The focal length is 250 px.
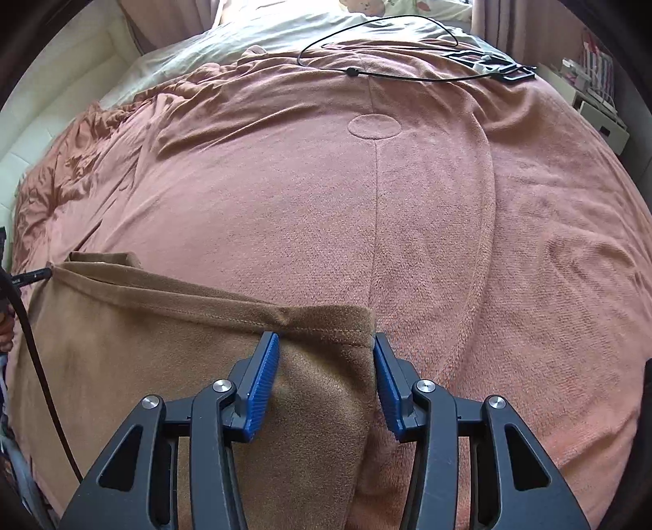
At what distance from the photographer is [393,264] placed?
0.472 ft

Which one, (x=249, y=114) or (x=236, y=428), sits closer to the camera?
(x=236, y=428)

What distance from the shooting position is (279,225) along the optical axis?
6.78 inches

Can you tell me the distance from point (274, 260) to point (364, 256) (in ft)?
0.181

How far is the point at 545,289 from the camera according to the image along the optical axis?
117mm

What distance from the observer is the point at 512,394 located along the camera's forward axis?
10.0cm

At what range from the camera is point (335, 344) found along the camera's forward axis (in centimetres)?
11.0

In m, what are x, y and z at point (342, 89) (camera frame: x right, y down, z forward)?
(0.020, -0.192, 0.219)

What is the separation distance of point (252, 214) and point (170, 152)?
184 mm

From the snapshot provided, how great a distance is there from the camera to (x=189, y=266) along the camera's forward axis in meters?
0.171

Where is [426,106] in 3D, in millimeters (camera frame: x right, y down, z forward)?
(97, -160, 194)

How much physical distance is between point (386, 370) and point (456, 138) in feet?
0.635

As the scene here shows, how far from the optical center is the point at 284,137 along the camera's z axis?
0.212m

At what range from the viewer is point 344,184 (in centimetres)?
17.6

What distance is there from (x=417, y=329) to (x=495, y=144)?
0.180 meters

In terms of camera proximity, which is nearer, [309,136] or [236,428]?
[236,428]

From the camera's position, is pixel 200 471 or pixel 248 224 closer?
pixel 200 471
